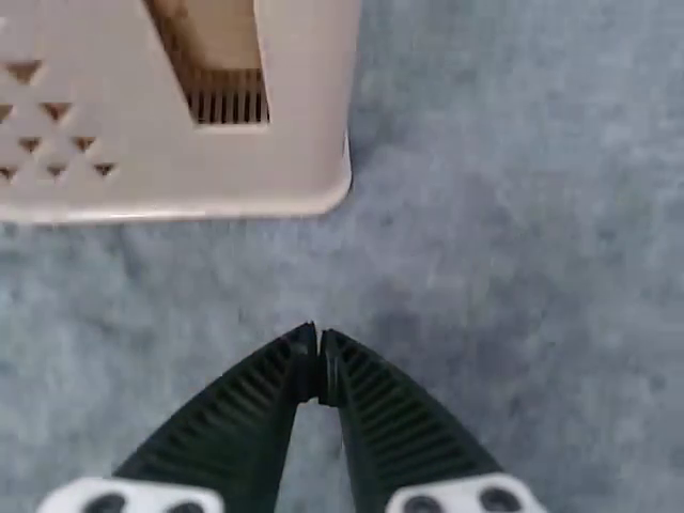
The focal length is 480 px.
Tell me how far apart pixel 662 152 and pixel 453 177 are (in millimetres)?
96

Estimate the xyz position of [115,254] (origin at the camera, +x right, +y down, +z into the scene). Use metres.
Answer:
(-0.091, -0.001, 0.186)

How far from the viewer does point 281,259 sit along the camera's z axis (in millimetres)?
189

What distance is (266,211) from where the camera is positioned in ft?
0.637

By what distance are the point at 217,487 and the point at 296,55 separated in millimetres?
99

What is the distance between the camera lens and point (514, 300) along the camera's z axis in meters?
0.185

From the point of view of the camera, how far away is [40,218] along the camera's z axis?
0.186 meters

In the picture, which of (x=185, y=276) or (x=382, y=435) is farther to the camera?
(x=185, y=276)

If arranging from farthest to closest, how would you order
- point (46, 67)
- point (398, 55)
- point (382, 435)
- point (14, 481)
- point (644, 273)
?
point (398, 55), point (644, 273), point (14, 481), point (46, 67), point (382, 435)

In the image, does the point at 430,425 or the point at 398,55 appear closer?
the point at 430,425

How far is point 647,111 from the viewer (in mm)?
224

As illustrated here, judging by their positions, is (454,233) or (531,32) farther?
(531,32)

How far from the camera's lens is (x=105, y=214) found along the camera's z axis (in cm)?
18.7

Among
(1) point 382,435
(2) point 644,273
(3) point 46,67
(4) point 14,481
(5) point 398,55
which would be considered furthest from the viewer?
(5) point 398,55

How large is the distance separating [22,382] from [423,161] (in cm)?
17.2

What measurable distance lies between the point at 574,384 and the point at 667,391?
0.112 ft

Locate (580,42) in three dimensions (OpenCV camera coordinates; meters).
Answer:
(0.113, -0.106, 0.239)

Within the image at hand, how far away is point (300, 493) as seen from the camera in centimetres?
15.8

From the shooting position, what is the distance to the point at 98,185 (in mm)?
170

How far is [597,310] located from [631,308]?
0.013 meters

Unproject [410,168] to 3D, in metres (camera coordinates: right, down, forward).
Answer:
(0.025, -0.038, 0.207)

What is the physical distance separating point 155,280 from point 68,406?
0.167ft

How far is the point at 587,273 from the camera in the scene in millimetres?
191
